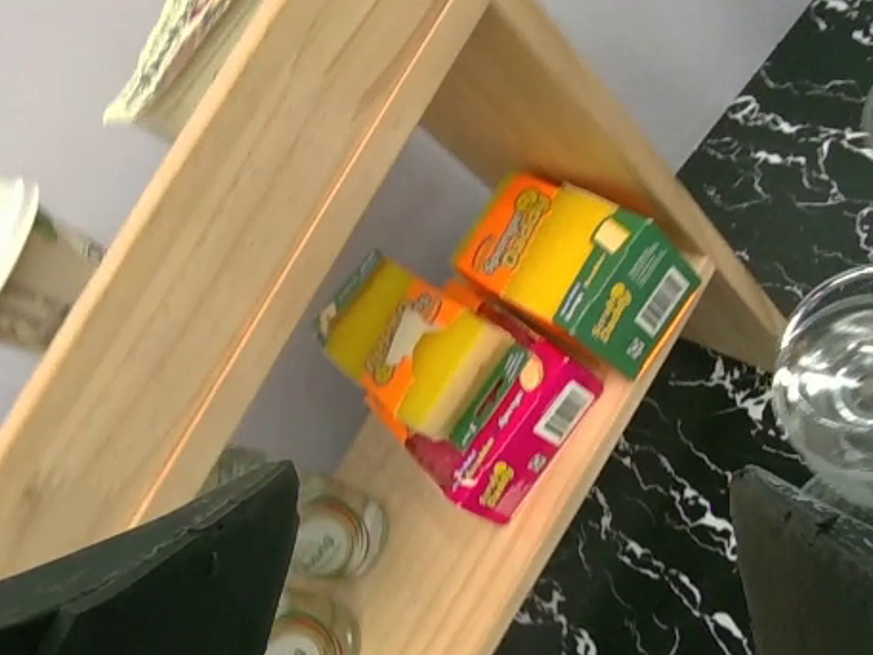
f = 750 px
Along where the gripper points, the separation between its tips and the rack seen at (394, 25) is 19.1 centimeters.
The lateral move that lines the hand up with the rack is 4.4 centimeters left.
